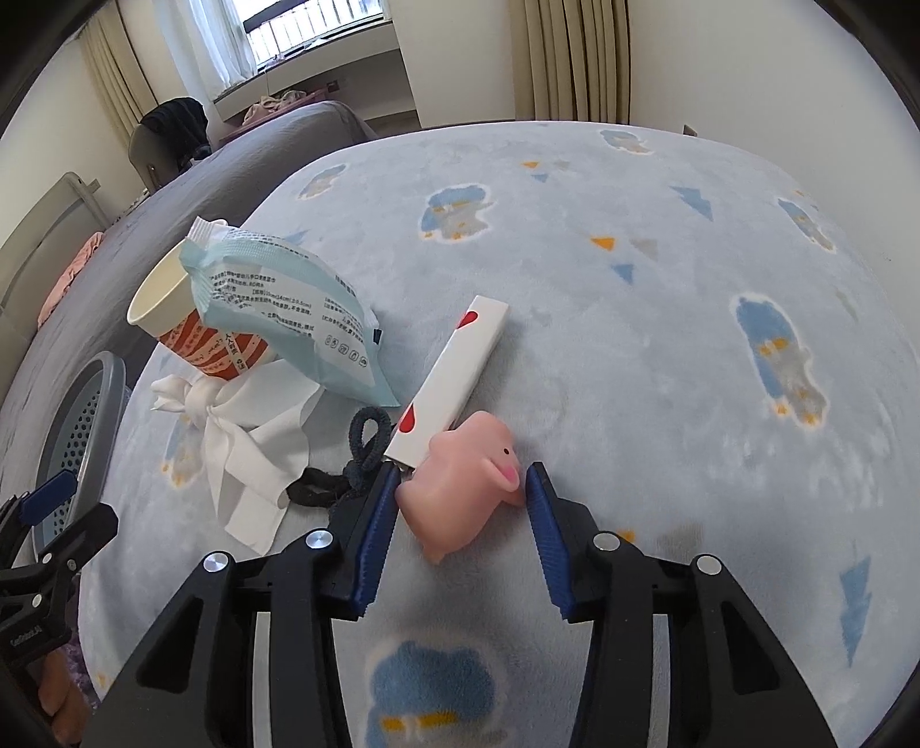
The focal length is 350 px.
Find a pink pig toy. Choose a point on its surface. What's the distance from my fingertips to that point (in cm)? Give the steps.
Where the fingertips would meet: pixel (465, 491), depth: about 12.9 cm
Pink pig toy: pixel (471, 468), depth: about 10.2 cm
Forward = object depth - fingertip depth = 10.2 - 12.9 = -2.7 cm
Right of the fingertips: about 0.1 cm
Down from the fingertips: about -1.5 cm
Total distance = sqrt(forward^2 + right^2 + down^2) = sqrt((-2.7)^2 + 0.1^2 + (-1.5)^2) = 3.1 cm
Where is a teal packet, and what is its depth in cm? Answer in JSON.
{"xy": [257, 284], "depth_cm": 10.7}
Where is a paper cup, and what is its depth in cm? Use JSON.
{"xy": [212, 344], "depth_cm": 14.5}
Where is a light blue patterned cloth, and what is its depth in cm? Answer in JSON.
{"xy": [707, 372], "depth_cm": 13.6}
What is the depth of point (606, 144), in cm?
28.0
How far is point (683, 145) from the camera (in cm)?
27.6
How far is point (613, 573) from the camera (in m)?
0.063
